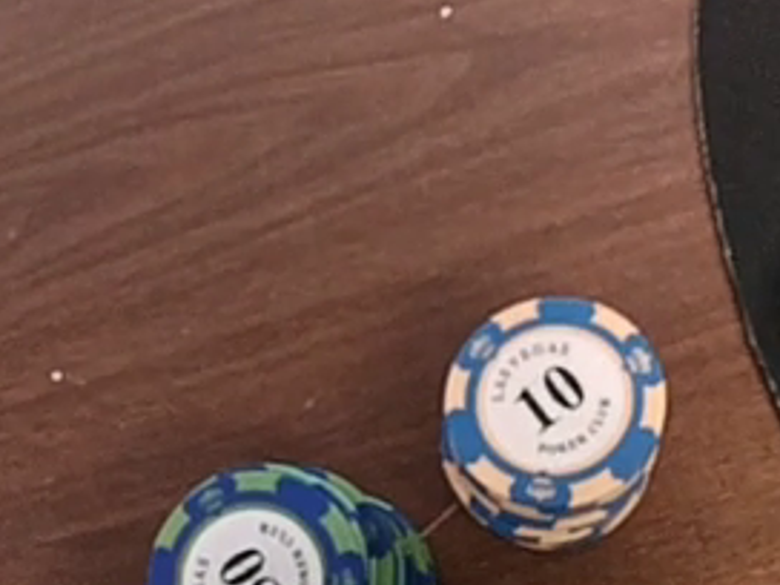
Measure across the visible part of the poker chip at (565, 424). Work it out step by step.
True size ~ 4.0 cm
Edge pixels: (443, 424), (663, 424)
Apparent size = 663 - 443 = 220 px
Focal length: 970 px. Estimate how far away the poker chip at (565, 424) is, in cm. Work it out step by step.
Depth = focal length * true size / apparent size = 970 * 4.0 / 220 = 17.6 cm
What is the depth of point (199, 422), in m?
0.222
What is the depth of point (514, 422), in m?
0.170
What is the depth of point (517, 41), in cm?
25.6
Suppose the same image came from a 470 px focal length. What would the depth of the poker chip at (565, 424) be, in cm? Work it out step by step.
Depth = focal length * true size / apparent size = 470 * 4.0 / 220 = 8.5 cm
